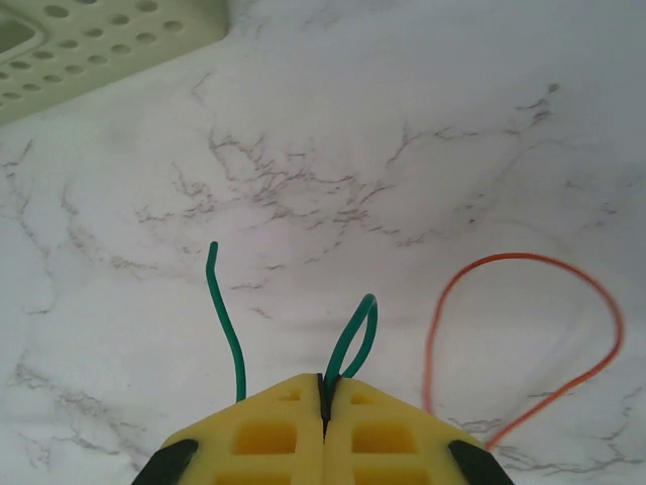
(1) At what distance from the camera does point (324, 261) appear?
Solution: roughly 0.169 meters
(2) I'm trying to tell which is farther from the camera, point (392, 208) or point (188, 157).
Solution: point (188, 157)
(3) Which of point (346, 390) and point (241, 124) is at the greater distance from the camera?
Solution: point (241, 124)
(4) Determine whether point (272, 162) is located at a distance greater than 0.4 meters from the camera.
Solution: no
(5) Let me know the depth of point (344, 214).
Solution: roughly 0.167 meters
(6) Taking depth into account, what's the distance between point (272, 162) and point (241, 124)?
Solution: roughly 0.025 meters
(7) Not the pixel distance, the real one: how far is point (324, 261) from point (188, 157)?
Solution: roughly 0.087 meters
